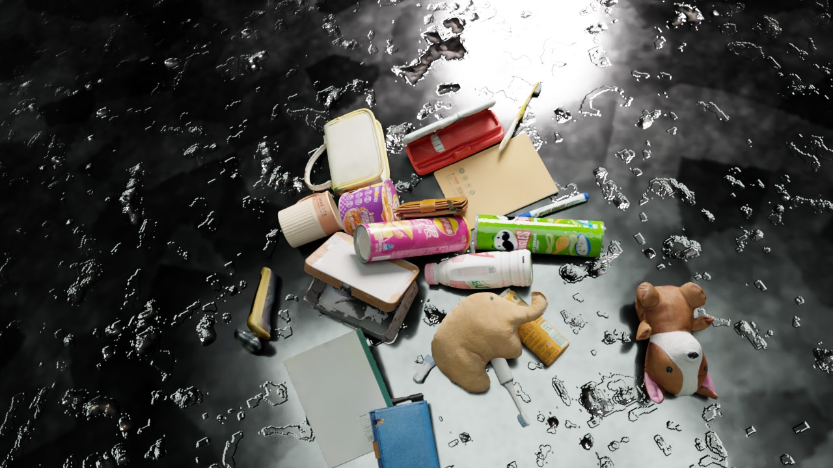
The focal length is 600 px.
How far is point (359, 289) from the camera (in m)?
1.00
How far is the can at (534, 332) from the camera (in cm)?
106.6
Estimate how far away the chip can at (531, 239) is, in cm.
111.5
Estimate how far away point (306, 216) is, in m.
1.15
